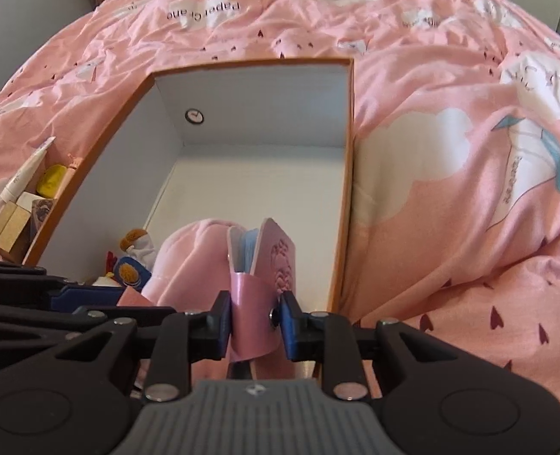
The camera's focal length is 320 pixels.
(1) From the spot at x=195, y=176, how far is the spot at x=46, y=118 (centimeters)? Just the number.
Solution: 29.1
(2) which is nearer, the spot at x=444, y=164 or the spot at x=195, y=176
Solution: spot at x=444, y=164
(3) How far from the camera would you say the spot at x=459, y=272 is (centimeters)? Just the number.
Solution: 19.6
(4) Please determine how far apart the spot at x=378, y=97 and the spot at x=501, y=261 are. [centimeters] Just the number.
Solution: 22.8
(5) what is distance of the spot at x=378, y=97 to the camera
[centimeters] Just the number.
Solution: 33.4
(6) Find the depth of the spot at x=501, y=261. [centimeters] Just the number.
Solution: 19.4
(7) distance from camera to the spot at x=46, y=118 (centimeters)? Just the number.
Solution: 38.8
